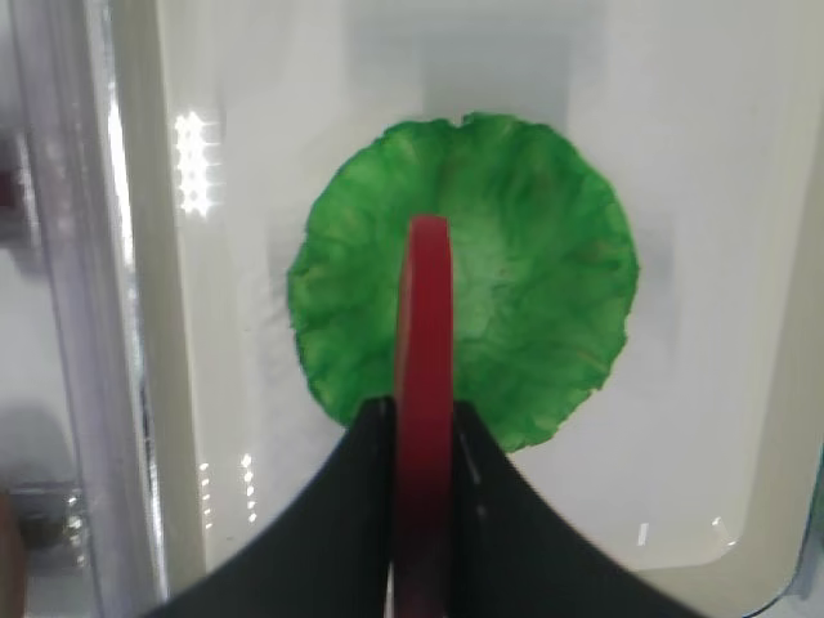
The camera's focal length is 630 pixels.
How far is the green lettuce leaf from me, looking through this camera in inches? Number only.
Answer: 8.4
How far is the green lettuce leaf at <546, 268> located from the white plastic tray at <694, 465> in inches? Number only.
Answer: 4.7
